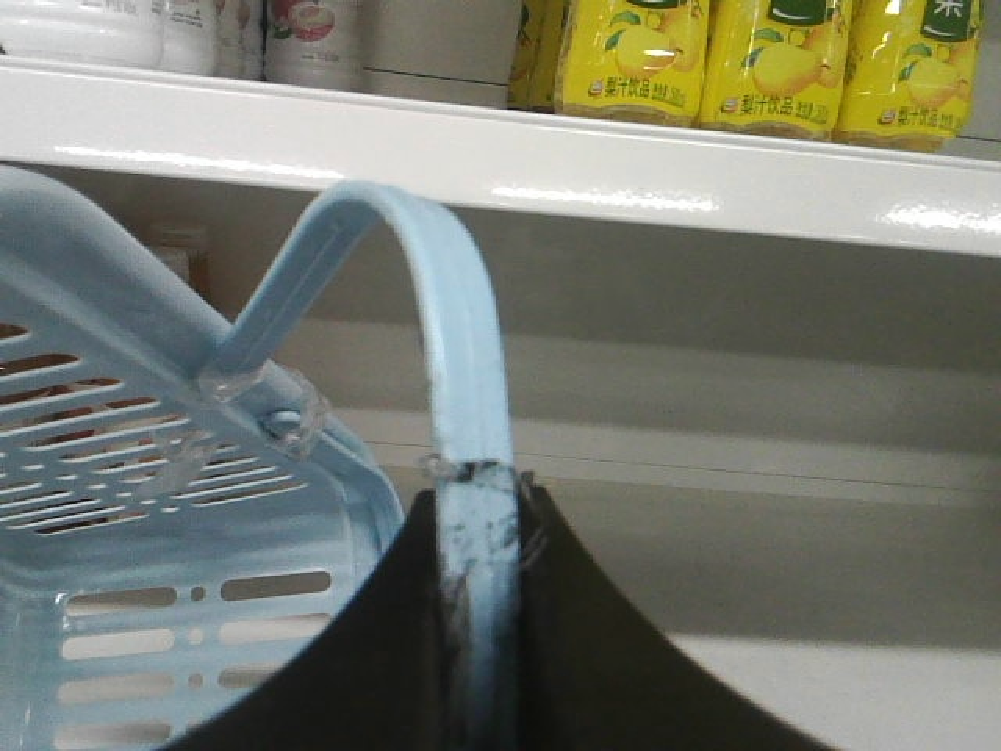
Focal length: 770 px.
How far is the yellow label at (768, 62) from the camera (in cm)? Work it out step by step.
Real size ~ 5.4 cm
Endpoints: (710, 56), (841, 70)
Size in the image = sqrt((841 - 710)**2 + (70 - 56)**2) = 132 px
Depth = focal length * real size / size in the image = 770 * 5.4 / 132 = 31.5 cm
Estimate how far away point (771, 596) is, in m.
0.541
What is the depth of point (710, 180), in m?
0.258
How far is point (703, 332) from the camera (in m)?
0.649
